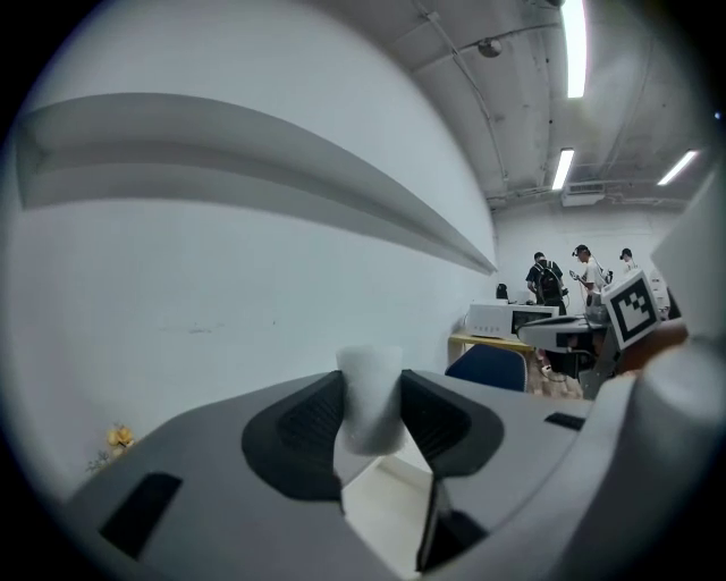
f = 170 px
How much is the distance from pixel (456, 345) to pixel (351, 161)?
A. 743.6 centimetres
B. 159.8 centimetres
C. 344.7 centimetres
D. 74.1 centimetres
B. 159.8 centimetres
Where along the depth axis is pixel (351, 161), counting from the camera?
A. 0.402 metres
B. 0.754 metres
A. 0.402 metres
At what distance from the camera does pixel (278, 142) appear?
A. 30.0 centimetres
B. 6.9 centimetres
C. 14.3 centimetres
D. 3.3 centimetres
A. 30.0 centimetres
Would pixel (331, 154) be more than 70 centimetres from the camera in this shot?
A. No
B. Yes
A. No
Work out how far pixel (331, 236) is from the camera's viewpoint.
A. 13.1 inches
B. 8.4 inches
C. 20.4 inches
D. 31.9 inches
C. 20.4 inches
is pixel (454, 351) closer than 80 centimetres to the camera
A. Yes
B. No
B. No
